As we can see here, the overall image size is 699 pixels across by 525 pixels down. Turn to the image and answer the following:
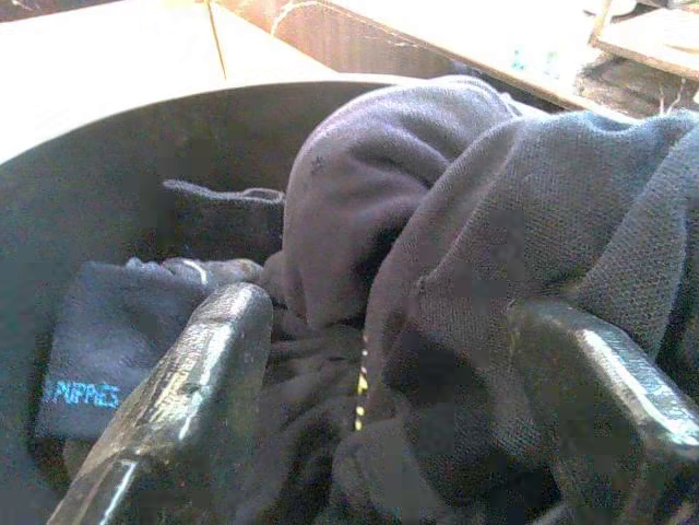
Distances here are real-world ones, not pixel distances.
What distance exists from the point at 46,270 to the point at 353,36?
0.545 meters

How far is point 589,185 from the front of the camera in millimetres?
93

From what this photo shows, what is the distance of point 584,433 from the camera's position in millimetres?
71

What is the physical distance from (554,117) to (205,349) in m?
0.090

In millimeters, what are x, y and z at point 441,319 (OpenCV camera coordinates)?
(22, 15, 112)

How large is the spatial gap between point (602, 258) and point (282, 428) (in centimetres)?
12.1

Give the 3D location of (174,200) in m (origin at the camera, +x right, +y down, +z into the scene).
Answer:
(-0.098, -0.033, 0.243)

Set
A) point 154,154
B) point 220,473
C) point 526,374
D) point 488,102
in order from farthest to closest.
point 154,154
point 488,102
point 526,374
point 220,473

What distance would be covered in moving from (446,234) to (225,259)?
16.9 centimetres

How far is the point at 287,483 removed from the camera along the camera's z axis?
14.2cm

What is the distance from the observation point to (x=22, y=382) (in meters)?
0.198

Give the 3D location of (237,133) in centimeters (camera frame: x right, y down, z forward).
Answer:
(-6.5, -7.1, 24.7)

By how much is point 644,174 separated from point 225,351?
87 millimetres

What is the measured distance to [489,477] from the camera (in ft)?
0.324

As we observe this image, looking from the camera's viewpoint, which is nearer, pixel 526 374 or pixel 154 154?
pixel 526 374

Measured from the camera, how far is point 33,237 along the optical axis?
19.7cm

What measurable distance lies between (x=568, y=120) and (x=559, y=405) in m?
0.062

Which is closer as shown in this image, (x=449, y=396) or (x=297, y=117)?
(x=449, y=396)

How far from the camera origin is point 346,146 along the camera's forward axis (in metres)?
0.152

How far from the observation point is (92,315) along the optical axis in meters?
0.210

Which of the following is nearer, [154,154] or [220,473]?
[220,473]

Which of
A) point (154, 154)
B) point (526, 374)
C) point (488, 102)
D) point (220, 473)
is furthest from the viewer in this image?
point (154, 154)

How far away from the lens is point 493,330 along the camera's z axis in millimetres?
104
